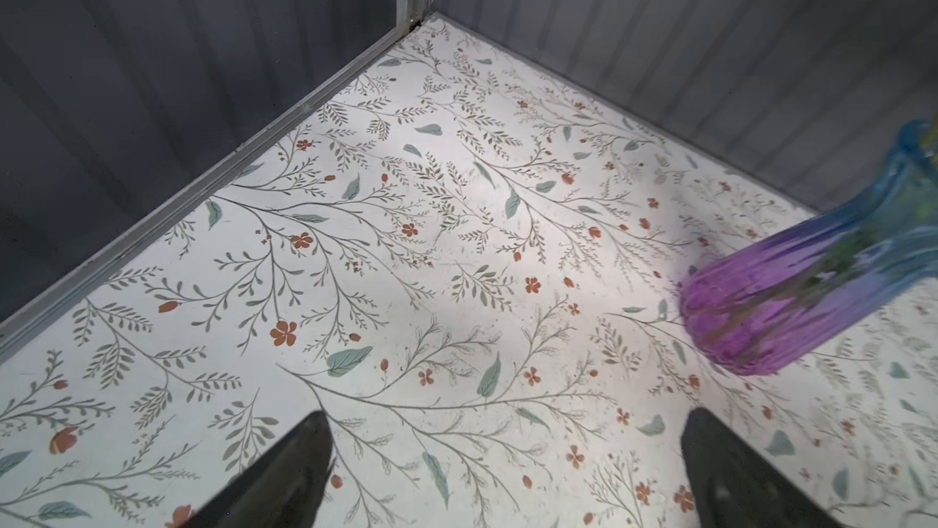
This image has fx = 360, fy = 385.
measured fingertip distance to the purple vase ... 0.29 m
